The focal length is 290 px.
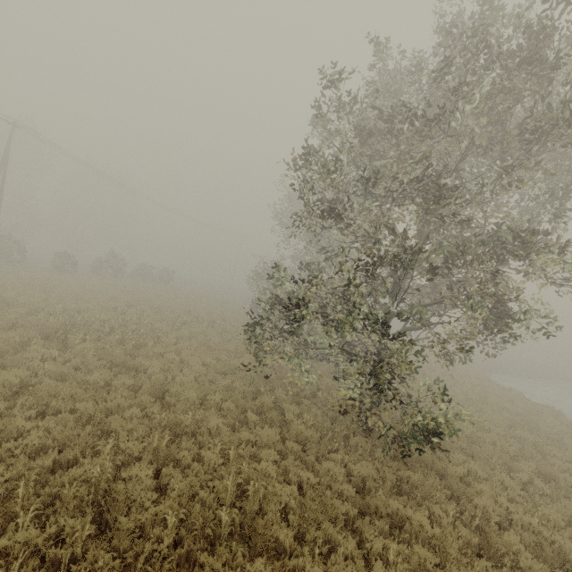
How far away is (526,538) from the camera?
688cm

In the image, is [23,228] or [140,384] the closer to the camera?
[140,384]

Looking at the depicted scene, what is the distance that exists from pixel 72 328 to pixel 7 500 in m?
10.7

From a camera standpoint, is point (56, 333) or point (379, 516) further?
point (56, 333)

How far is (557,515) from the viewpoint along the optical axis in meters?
7.67

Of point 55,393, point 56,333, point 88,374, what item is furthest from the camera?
point 56,333

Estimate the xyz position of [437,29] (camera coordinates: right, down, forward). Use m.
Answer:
(5.00, -8.45, 9.44)

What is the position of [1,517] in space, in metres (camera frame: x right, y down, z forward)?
(-4.70, 3.83, 4.72)

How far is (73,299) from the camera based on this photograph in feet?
62.3

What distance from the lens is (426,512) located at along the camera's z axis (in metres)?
6.66

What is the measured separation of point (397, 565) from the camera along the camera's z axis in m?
5.31

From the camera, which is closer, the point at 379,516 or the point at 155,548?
the point at 155,548

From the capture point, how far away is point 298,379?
8.79 metres

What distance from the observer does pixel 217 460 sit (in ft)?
21.8

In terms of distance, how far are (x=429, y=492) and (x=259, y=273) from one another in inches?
807

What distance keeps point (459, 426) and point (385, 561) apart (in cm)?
1002

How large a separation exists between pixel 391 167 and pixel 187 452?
9.48 meters

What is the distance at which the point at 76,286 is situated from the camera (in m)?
24.8

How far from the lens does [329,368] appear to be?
17.4m

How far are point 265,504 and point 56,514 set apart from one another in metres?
3.59

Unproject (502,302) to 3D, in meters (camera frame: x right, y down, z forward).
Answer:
(5.67, 0.43, 7.48)

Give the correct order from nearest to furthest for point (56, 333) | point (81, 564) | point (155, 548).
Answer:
point (81, 564) → point (155, 548) → point (56, 333)
